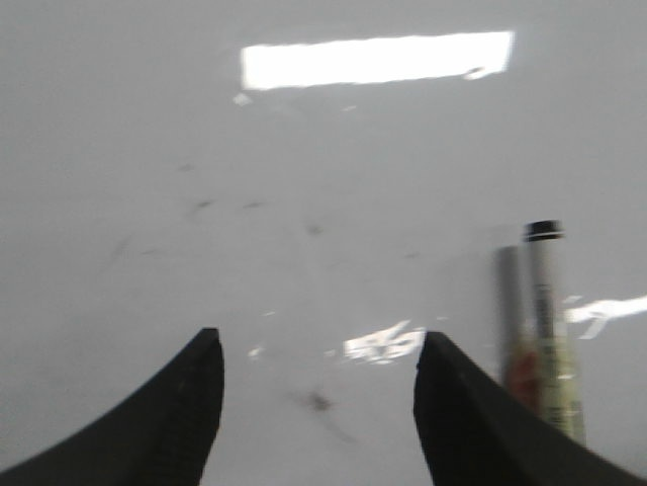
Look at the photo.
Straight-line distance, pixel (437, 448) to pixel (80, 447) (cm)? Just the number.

6.5

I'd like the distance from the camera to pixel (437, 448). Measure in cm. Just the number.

9.9

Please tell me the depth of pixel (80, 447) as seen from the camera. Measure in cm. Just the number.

6.8

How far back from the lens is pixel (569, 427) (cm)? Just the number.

22.2

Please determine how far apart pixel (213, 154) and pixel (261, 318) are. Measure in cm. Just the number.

7.7

